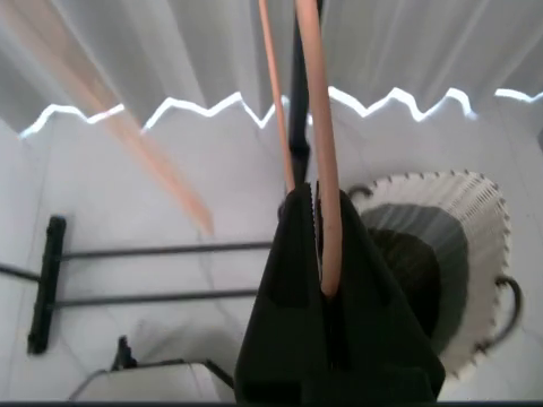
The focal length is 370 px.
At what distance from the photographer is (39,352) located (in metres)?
1.02

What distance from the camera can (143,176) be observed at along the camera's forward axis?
48.56 inches

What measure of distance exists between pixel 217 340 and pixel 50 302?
50.9cm

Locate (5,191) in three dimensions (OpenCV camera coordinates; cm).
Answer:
(-88.6, -4.0, 121.5)

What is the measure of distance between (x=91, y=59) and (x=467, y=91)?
1.25 metres

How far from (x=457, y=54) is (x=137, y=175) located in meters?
1.10

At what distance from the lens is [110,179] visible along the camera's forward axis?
1230 mm

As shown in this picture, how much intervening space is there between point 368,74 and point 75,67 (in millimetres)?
901

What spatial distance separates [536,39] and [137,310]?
146.6 cm

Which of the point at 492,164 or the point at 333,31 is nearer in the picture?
the point at 333,31

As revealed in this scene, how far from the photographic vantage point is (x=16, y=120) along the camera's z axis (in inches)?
48.71

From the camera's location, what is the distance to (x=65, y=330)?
1063 mm

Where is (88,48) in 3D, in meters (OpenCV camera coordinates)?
(-0.505, -0.431, 1.005)

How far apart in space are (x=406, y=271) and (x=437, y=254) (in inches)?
3.98

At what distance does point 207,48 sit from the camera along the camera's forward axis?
104.6cm

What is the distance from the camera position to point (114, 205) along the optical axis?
120.0 centimetres

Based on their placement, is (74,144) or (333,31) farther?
(74,144)

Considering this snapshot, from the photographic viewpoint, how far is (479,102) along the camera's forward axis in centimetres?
131.2

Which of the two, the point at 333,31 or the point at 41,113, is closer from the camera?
the point at 333,31

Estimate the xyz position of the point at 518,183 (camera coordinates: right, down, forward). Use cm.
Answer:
(86.0, -7.0, 121.9)

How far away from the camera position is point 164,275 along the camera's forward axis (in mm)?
1116
